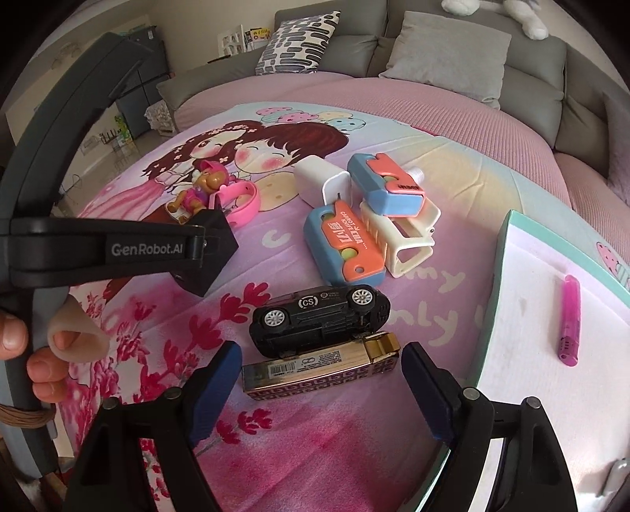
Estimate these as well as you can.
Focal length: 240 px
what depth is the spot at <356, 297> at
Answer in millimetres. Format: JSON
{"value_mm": 116}
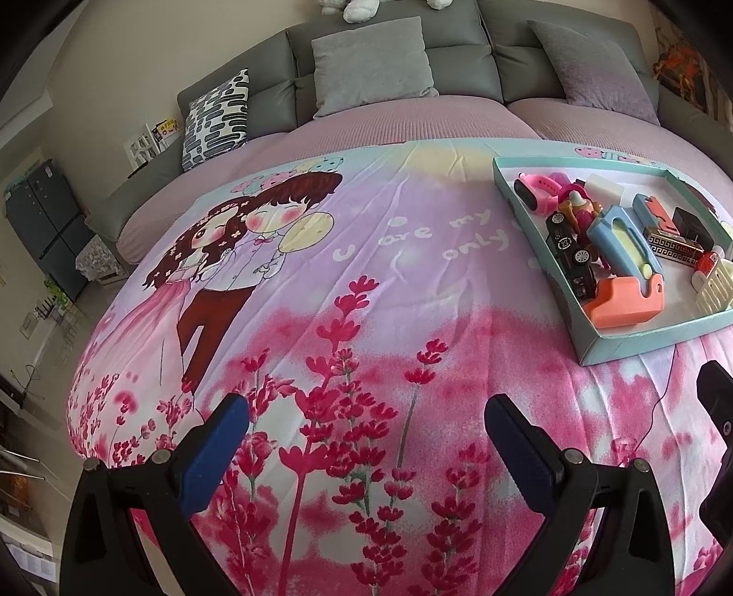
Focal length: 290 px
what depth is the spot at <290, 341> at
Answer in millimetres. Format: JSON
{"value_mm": 194}
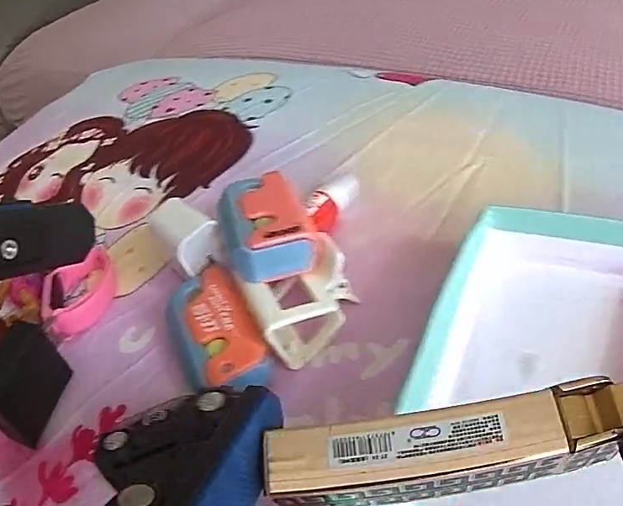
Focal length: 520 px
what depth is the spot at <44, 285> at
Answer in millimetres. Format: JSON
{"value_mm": 289}
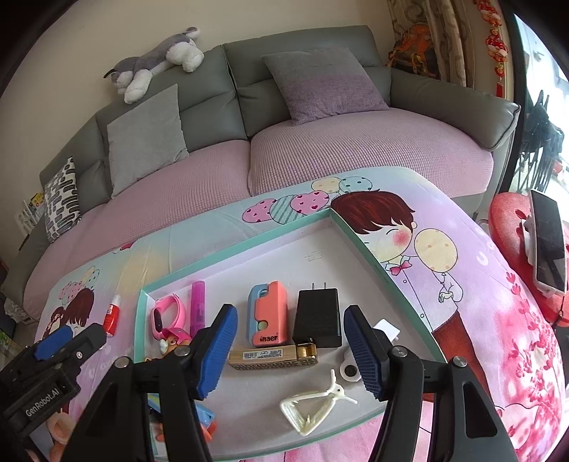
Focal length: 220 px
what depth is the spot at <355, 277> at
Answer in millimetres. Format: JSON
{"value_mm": 234}
